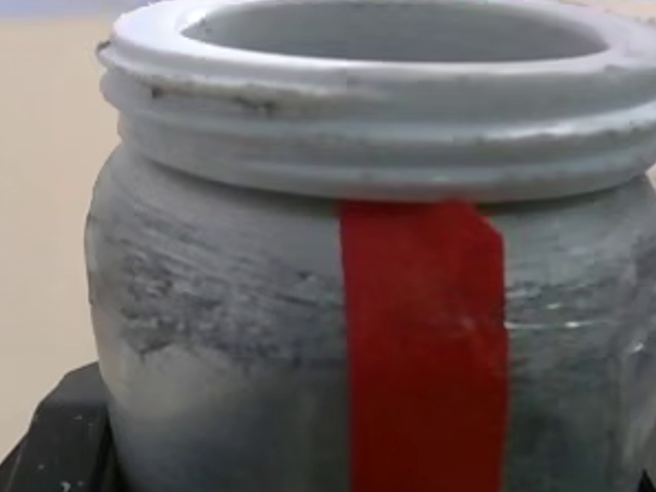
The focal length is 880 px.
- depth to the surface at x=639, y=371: 2.4 inches
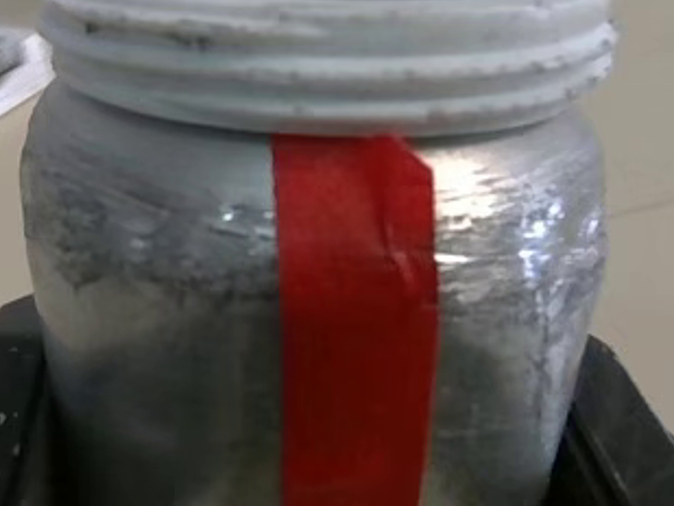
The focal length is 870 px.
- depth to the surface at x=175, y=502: 2.5 inches
